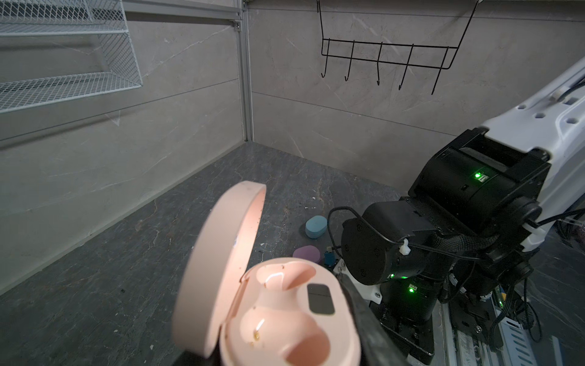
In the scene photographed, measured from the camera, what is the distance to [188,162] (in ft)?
2.225

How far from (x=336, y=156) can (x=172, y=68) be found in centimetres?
58.6

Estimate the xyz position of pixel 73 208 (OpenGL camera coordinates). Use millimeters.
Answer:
(-476, -72, -442)

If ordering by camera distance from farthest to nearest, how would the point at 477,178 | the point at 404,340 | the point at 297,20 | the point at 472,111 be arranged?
1. the point at 297,20
2. the point at 472,111
3. the point at 404,340
4. the point at 477,178

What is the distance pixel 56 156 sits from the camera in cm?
39.9

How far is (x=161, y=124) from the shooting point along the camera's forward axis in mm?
566

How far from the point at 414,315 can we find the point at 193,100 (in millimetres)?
704

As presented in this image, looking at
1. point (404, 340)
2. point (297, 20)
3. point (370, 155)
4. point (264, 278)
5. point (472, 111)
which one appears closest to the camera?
point (264, 278)

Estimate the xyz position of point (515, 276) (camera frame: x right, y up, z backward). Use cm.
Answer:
(34.7, -15.1, -31.7)

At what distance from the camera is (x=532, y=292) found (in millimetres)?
410

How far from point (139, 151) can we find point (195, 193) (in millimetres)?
172

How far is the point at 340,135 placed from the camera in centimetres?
74.1

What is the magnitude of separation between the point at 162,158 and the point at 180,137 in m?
0.080

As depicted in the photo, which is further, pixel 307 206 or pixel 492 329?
pixel 307 206

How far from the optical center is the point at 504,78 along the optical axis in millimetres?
485

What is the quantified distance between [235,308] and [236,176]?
62.9 centimetres

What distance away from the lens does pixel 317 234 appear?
48.1cm

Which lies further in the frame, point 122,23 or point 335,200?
point 335,200

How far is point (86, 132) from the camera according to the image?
1.406 feet

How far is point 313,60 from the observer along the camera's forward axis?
665 mm

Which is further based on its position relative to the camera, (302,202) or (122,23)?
(302,202)

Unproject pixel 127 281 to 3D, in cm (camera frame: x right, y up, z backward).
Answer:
(-31.4, -19.3, -38.7)

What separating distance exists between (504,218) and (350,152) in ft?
1.973
